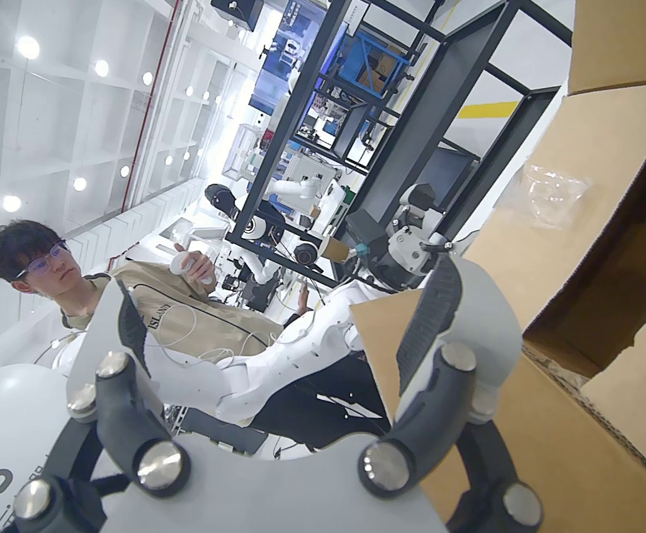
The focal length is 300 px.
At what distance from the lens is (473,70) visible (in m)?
0.69

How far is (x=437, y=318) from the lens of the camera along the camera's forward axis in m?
0.09

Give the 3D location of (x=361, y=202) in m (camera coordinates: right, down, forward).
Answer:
(0.126, -0.205, 1.086)

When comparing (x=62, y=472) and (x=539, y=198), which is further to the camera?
(x=539, y=198)

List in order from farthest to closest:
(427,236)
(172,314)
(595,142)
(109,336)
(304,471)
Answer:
(172,314)
(427,236)
(595,142)
(109,336)
(304,471)

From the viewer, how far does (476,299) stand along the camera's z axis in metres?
0.09

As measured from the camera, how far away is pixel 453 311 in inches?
3.40

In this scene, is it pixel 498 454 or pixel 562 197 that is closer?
pixel 498 454

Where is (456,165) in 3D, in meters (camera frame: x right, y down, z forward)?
(0.645, -0.468, 1.526)

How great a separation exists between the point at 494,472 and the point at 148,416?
0.08m

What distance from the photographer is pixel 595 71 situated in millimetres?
273

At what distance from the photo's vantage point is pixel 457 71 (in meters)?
0.77

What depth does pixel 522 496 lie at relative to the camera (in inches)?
2.81

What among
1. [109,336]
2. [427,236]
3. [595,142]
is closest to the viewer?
[109,336]

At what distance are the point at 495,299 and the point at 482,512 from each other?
1.95 inches

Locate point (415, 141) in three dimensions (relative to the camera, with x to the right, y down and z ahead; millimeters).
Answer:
(251, -330, 845)

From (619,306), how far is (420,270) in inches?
8.53

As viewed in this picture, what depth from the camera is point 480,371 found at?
84 mm

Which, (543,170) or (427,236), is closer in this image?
(543,170)

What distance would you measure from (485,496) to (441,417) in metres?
0.02

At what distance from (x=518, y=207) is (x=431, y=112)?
61.8 centimetres

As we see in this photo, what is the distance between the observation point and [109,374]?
0.231ft
